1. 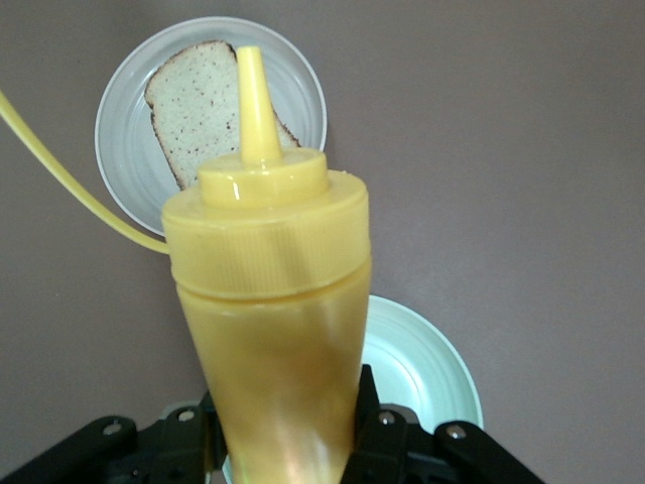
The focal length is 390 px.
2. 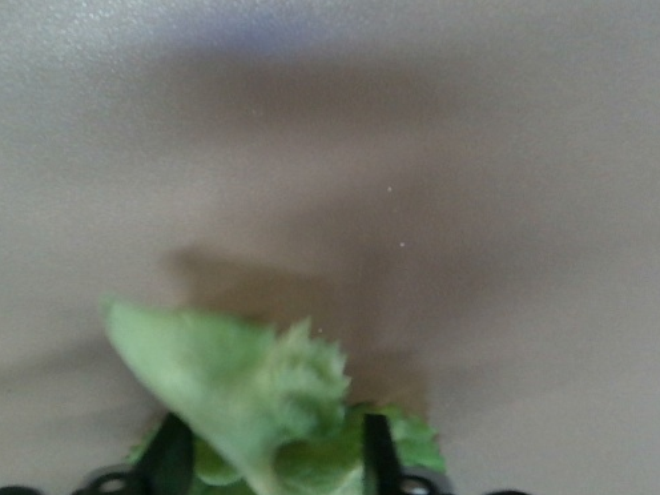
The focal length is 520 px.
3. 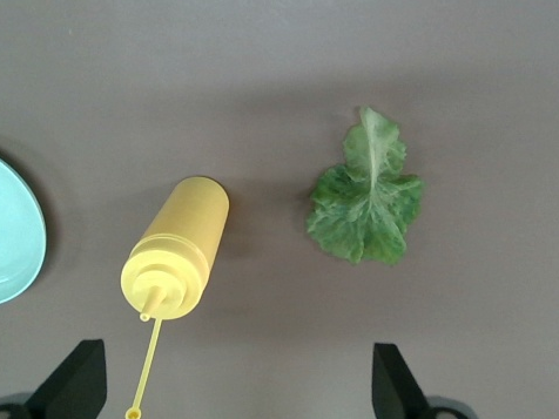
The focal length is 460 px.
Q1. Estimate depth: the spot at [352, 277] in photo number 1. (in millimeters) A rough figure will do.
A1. 106 mm

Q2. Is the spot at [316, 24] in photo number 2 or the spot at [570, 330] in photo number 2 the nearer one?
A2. the spot at [316, 24] in photo number 2

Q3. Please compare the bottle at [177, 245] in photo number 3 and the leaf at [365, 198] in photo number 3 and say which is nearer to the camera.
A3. the bottle

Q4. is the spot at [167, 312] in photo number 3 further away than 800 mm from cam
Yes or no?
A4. no

